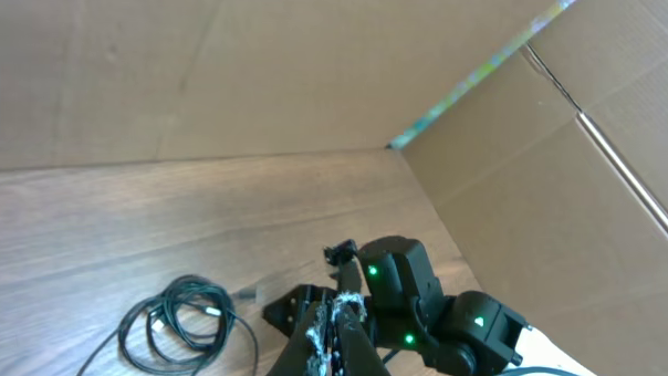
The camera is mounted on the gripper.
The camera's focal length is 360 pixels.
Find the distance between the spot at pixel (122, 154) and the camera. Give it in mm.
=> 587 mm.
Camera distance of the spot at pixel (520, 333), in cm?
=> 34.8 cm.
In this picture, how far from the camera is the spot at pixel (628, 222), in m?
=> 0.772 m.
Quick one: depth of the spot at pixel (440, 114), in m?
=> 1.069 m.
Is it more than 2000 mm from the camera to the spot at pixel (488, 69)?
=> No.
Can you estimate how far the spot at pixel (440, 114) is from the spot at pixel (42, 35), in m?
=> 0.934 m.
